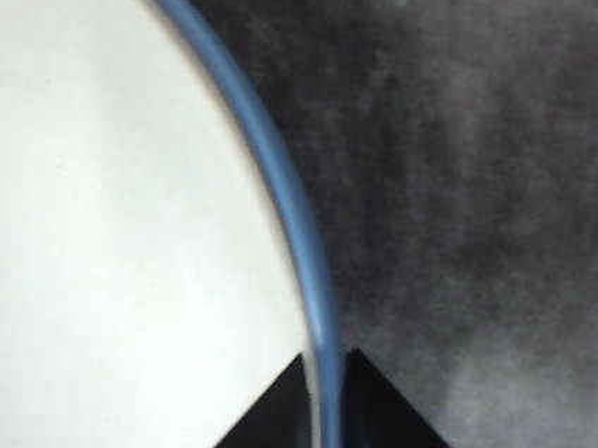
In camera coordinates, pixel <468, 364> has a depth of 0.129 m.
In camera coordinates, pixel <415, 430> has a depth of 0.090 m.
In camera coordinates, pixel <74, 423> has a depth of 0.184 m.
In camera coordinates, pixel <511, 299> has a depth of 0.121 m.
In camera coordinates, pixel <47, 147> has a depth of 0.165 m.
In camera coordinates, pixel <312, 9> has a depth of 0.125 m.
